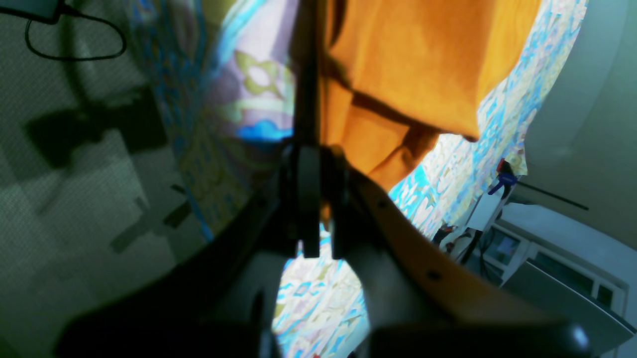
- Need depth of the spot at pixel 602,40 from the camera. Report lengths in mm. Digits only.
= 548
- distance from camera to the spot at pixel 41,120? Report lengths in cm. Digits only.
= 60.8
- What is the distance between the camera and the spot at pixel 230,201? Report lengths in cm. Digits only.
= 13.6
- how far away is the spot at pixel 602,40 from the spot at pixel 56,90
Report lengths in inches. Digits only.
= 46.3
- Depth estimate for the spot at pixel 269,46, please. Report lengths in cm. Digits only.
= 9.2
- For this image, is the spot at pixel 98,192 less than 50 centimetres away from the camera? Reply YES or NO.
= NO
